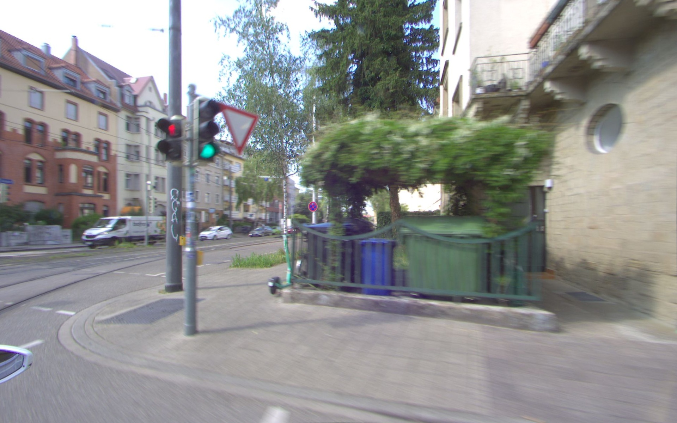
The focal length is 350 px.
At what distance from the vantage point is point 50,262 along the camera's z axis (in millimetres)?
13852

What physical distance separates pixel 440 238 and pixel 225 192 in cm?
6563

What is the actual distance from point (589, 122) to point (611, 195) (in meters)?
1.70

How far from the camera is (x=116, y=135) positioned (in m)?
40.5

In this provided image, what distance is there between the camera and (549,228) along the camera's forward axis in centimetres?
911

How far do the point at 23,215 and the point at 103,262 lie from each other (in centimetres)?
2228

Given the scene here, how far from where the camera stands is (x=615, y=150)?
20.8 feet

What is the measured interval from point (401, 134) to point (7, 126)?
125 feet

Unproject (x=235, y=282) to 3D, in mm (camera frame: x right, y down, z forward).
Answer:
(-2567, 1543, 8572)

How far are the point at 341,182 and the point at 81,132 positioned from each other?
135 ft

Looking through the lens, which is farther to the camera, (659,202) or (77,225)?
(77,225)

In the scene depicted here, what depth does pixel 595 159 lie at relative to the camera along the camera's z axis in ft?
23.1

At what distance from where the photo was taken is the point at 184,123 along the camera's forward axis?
4562 mm

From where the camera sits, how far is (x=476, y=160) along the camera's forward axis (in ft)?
16.0

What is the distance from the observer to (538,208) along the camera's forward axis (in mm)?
9318

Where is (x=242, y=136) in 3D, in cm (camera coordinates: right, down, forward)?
(-152, -122, 543)

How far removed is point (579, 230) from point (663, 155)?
9.09 feet

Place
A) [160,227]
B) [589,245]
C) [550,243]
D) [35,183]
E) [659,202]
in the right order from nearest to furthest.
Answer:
[659,202] < [589,245] < [550,243] < [160,227] < [35,183]

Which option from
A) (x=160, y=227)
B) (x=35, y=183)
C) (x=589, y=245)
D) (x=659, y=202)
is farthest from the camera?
(x=35, y=183)

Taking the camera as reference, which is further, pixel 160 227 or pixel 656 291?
pixel 160 227

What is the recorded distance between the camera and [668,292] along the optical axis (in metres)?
5.07

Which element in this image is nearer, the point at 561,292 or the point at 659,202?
the point at 659,202

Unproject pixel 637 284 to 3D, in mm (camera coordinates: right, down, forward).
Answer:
(4931, 1059, 5723)
